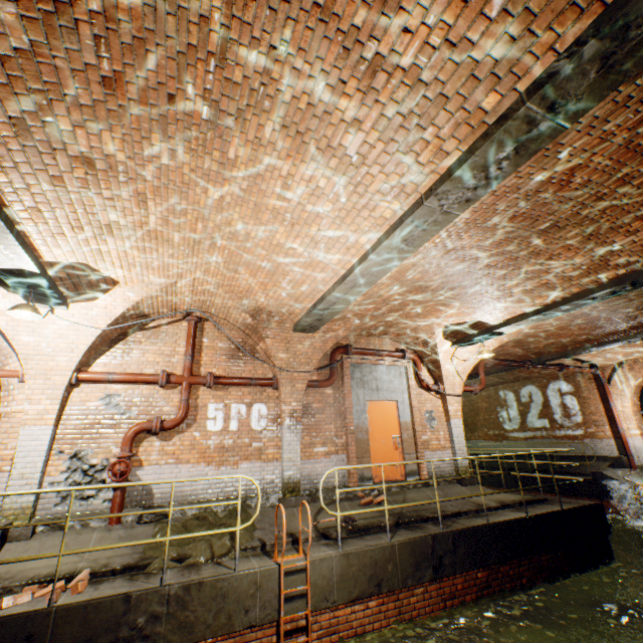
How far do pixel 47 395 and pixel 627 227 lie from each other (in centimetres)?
1051

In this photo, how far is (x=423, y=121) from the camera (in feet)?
9.93

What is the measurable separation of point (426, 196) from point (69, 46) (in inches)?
135

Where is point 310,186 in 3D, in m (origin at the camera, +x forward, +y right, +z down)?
(3.92, -0.13, -1.65)

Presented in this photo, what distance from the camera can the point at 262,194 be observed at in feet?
13.5

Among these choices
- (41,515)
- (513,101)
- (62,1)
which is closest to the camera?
(62,1)

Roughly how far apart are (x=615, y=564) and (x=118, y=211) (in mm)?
12390

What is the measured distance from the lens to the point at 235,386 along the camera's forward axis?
25.9 feet

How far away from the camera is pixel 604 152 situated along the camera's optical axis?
3615 mm

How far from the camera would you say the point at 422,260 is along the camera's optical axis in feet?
18.0

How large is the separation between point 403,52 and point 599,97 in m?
1.63

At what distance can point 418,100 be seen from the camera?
2877 mm

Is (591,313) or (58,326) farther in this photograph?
(591,313)

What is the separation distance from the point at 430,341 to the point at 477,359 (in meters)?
2.10

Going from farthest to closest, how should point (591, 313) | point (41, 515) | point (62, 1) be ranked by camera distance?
point (591, 313)
point (41, 515)
point (62, 1)

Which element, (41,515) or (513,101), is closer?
(513,101)

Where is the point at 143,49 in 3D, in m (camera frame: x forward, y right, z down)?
(2.56, -1.42, -2.16)

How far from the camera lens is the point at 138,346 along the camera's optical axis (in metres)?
7.34

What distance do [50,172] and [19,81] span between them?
1.01m

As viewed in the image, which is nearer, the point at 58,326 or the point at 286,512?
the point at 58,326

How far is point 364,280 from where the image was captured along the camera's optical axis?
5.45 meters

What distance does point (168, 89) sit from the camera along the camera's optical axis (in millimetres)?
2863

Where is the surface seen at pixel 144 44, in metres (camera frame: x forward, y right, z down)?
(2.53, -1.39, -2.17)
